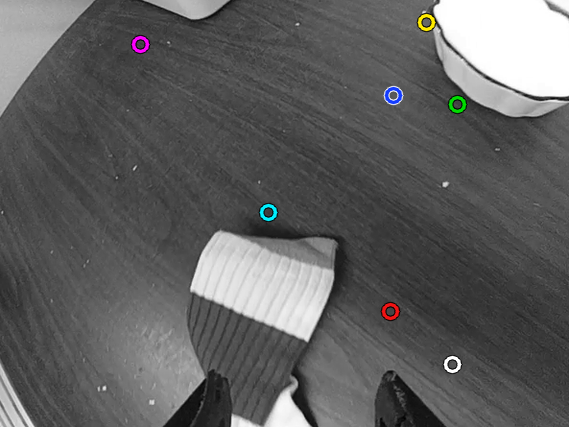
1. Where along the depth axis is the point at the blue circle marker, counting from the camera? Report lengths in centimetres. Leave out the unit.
23.1
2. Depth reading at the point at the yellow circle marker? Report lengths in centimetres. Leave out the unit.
24.7
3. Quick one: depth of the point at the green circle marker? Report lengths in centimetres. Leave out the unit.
21.8
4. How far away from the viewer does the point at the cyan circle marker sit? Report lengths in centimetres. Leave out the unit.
22.7
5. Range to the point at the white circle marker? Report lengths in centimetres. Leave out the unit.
17.1
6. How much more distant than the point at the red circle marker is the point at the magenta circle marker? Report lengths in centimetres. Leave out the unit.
13.2
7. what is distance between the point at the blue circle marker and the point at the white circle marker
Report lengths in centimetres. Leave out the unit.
19.8
